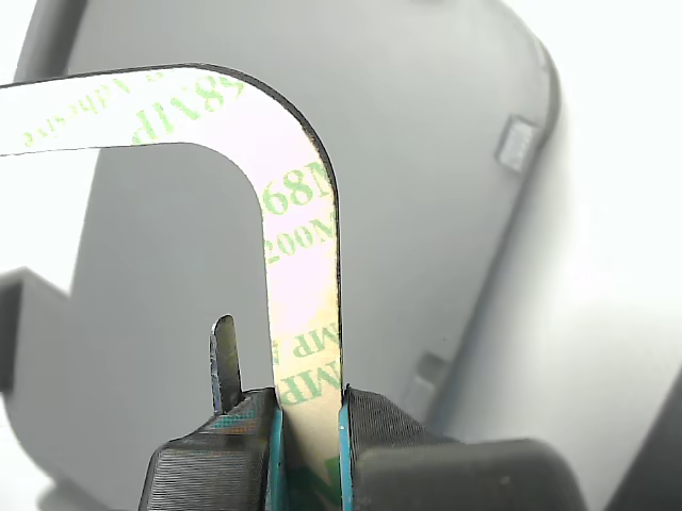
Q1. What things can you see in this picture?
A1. A curved white strip with green printing is held between two dark gripper jaws, above a large grey rounded panel on a white surface.

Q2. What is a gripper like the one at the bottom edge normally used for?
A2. It is used for grasping and holding objects so they can be moved.

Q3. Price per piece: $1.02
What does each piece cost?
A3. $1.02

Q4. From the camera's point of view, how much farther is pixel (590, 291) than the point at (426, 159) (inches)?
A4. The depth of pixel (590, 291) exceeds that of the point at (426, 159) by 1.9 inches.

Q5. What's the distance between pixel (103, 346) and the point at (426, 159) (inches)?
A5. distance from pixel (103, 346) to the point at (426, 159) is roughly 5.7 inches

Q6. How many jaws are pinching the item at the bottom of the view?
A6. Two jaws

